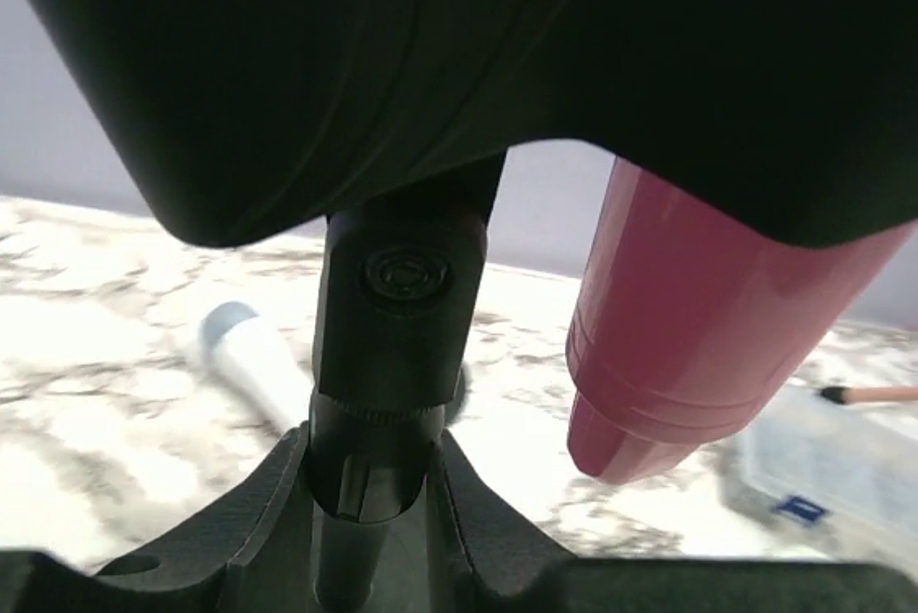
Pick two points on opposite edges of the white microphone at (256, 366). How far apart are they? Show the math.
Physical span ≈ 4.4 cm
Endpoints: (236, 389), (282, 339)
Apparent span = sqrt((282 - 236)^2 + (389 - 339)^2) = 68 px
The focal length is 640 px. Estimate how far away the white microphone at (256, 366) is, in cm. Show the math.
Depth = focal length * physical span / apparent span = 640 * 4.4 / 68 = 41.4 cm
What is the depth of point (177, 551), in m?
0.078
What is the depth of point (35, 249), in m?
0.476
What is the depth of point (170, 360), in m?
0.436
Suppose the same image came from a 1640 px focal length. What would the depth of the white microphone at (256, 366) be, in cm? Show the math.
Depth = focal length * physical span / apparent span = 1640 * 4.4 / 68 = 106.1 cm
